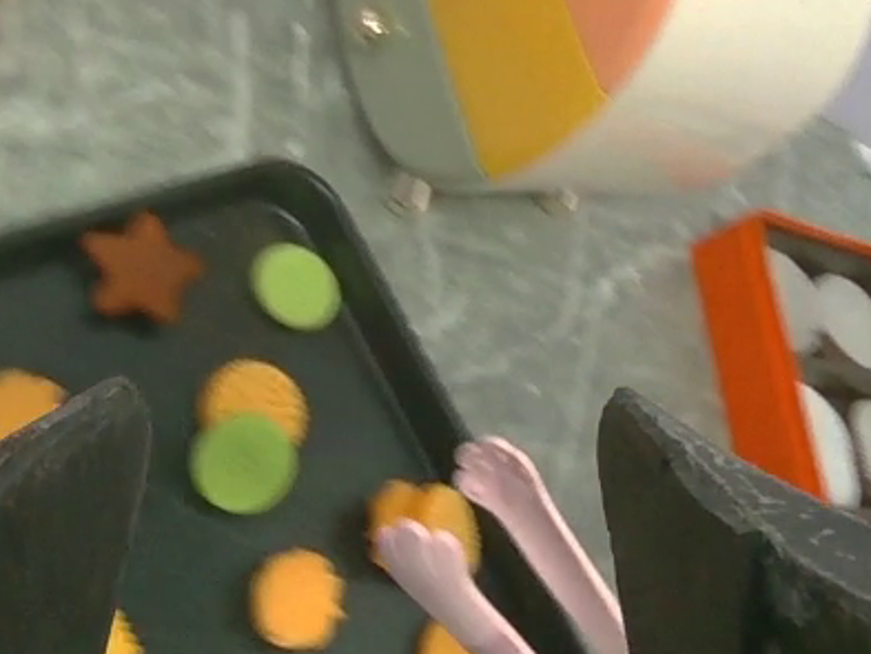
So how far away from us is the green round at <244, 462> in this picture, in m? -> 0.424 m
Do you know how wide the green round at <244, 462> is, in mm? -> 45 mm
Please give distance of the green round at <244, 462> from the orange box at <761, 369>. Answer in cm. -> 37.1 cm
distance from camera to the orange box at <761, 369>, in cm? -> 63.3 cm
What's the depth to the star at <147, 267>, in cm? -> 43.2 cm
